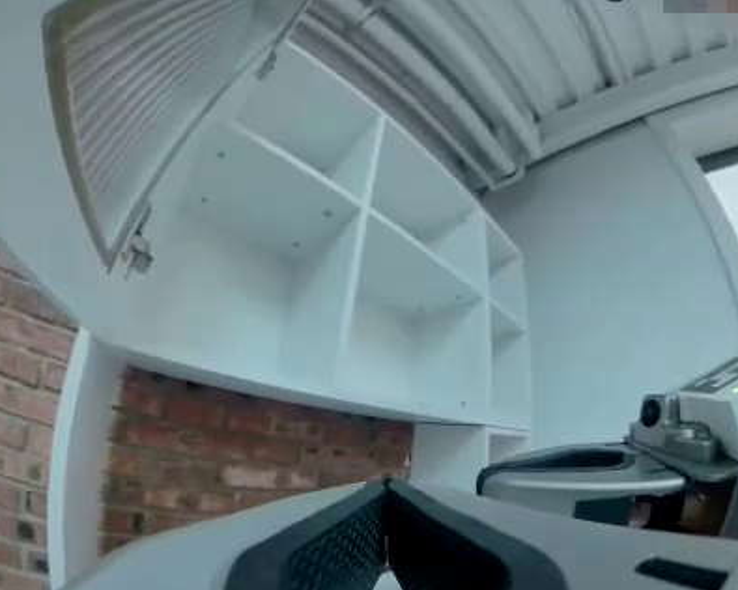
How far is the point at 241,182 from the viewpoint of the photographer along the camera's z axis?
45.0 cm

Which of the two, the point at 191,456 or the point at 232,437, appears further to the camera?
the point at 232,437

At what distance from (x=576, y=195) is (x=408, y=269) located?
116.0cm

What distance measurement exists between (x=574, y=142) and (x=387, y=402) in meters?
1.684

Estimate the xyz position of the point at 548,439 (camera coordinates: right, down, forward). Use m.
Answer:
(0.693, 0.536, 0.879)

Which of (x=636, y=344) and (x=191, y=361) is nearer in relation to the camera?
(x=191, y=361)

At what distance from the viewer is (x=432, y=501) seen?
80mm

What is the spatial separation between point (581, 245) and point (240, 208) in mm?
1316

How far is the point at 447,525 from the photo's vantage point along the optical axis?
6.1 cm

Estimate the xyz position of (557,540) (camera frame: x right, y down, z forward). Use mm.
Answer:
(47, 59, 45)

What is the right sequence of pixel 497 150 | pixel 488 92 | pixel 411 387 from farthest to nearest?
pixel 497 150, pixel 488 92, pixel 411 387

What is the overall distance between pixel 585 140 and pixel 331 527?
1.906 metres

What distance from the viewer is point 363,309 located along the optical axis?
2.431ft

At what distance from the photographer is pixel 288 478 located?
1.783 ft

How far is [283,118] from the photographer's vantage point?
642mm

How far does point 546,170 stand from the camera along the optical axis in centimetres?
138.1

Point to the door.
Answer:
(170, 68)

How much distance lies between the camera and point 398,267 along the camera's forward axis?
0.637 meters
